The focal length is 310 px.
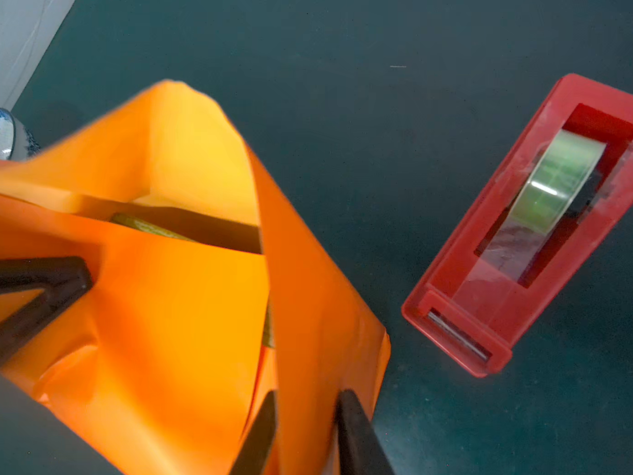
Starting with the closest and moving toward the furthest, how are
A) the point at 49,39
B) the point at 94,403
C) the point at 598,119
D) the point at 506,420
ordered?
the point at 94,403
the point at 598,119
the point at 506,420
the point at 49,39

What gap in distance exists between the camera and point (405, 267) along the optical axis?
228 mm

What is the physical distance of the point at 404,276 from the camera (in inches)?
8.91

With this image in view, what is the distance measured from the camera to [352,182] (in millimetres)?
255

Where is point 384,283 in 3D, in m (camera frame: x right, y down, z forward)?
(0.050, 0.032, 0.229)

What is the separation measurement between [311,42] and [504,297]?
0.904ft

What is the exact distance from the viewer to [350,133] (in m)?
0.267

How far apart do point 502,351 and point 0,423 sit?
0.451 meters

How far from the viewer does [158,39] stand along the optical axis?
37.6 centimetres

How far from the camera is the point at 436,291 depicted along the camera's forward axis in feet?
0.534

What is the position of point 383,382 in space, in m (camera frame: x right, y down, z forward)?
(0.046, 0.093, 0.214)

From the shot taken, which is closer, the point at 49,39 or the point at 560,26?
the point at 560,26

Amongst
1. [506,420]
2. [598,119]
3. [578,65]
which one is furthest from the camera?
[578,65]

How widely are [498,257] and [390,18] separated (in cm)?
23.6

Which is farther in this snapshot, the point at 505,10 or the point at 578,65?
the point at 505,10

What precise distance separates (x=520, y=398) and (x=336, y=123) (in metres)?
0.230

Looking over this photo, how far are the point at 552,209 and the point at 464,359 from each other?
0.261 ft

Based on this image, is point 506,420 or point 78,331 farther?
point 506,420

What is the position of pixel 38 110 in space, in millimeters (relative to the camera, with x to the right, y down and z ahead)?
(-389, -166, 415)

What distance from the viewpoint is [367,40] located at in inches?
11.23

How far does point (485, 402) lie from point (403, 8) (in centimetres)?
30.8

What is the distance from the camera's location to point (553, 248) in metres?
0.156

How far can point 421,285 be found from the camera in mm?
170
